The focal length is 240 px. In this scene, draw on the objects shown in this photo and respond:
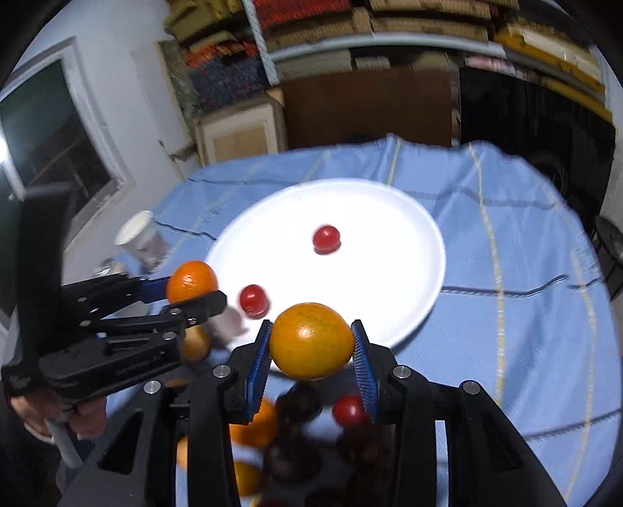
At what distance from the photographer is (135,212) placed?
1.097m

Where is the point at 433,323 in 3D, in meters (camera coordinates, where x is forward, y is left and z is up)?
(0.195, -0.109, -0.053)

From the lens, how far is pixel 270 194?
408mm

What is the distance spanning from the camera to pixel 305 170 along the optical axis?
435 millimetres

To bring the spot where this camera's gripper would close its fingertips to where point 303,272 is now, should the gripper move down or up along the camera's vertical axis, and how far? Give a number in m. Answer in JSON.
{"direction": "up", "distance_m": 0.029}

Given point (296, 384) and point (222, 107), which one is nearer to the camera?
point (296, 384)

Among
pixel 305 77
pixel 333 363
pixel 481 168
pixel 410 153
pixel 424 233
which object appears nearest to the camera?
pixel 333 363

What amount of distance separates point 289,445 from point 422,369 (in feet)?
0.396

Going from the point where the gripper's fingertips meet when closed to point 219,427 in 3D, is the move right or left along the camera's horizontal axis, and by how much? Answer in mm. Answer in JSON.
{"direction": "left", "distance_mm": 26}

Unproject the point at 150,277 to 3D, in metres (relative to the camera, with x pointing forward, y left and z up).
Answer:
(0.328, 0.269, -0.020)

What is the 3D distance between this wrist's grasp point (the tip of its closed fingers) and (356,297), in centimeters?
10.5

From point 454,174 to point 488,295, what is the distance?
22.9 centimetres

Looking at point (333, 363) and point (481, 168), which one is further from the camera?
point (481, 168)

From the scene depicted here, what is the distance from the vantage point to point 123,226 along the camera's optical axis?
3.421ft

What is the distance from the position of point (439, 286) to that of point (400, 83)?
3.491 ft

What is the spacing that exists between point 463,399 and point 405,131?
1182mm

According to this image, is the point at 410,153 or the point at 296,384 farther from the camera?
the point at 410,153

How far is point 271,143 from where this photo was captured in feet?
3.761

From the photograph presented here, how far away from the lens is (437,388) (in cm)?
6.8

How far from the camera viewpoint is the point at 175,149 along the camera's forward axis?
3.980 ft

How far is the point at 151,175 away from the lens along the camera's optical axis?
112.6cm

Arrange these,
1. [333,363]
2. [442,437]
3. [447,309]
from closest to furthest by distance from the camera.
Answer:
[333,363] < [442,437] < [447,309]

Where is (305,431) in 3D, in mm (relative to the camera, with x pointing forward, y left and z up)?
(158, 6, -132)

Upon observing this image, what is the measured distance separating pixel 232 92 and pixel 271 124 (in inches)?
16.98

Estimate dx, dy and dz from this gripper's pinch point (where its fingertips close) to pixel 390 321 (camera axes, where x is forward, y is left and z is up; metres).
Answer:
(0.063, -0.064, -0.010)

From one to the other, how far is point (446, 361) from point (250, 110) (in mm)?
1368

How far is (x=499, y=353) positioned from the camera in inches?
6.07
